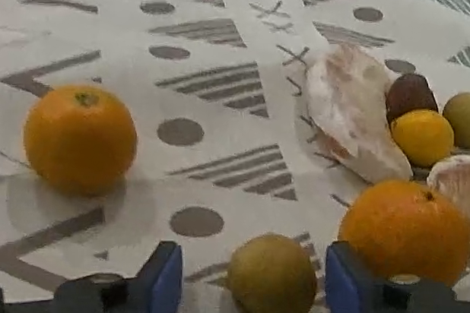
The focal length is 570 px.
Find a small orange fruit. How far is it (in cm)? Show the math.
Location: (79, 132)
Edges: (41, 99), (120, 178)
Apparent size = sqrt((120 - 41)^2 + (178 - 99)^2) = 112 px
Real size: about 3.8 cm
Depth = focal length * real size / apparent size = 570 * 3.8 / 112 = 19.3 cm
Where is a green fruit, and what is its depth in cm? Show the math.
Location: (273, 283)
Edges: (237, 304), (310, 261)
Apparent size = sqrt((310 - 237)^2 + (304 - 261)^2) = 85 px
Real size: about 2.5 cm
Depth = focal length * real size / apparent size = 570 * 2.5 / 85 = 16.8 cm
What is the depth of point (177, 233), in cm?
18.7
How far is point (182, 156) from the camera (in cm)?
21.7
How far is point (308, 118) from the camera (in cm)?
25.0
